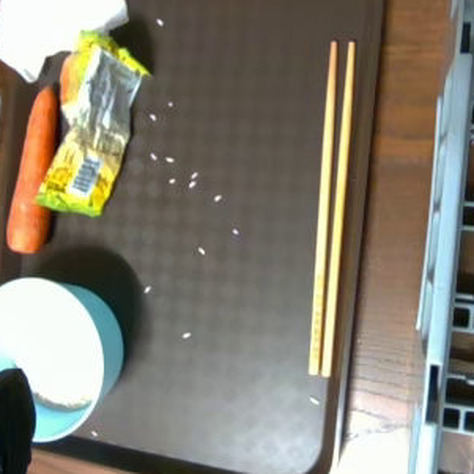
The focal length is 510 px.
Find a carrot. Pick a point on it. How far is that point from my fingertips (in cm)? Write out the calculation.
Where the fingertips would meet: pixel (299, 410), depth ≈ 9.5 cm
Carrot: pixel (30, 216), depth ≈ 40.4 cm
Forward = object depth − fingertip depth = 40.4 − 9.5 = 30.9 cm
Right of the fingertips ≈ -21.4 cm
Down from the fingertips ≈ -4.0 cm
Straight-line distance = √(forward² + right² + down²) = √(30.9² + (-21.4)² + (-4.0)²) = 37.8 cm
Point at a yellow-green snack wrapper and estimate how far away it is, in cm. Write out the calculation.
Pixel: (104, 74)
Edge pixels: (67, 210), (113, 43)
Size in pixels = √((113 − 67)² + (210 − 43)²) = 173 px
True size ≈ 13.3 cm
Distance from the camera = focal length × true size ÷ size in pixels = 510 × 13.3 ÷ 173 = 39.2 cm
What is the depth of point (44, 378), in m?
0.416
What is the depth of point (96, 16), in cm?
40.3
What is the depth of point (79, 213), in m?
0.417
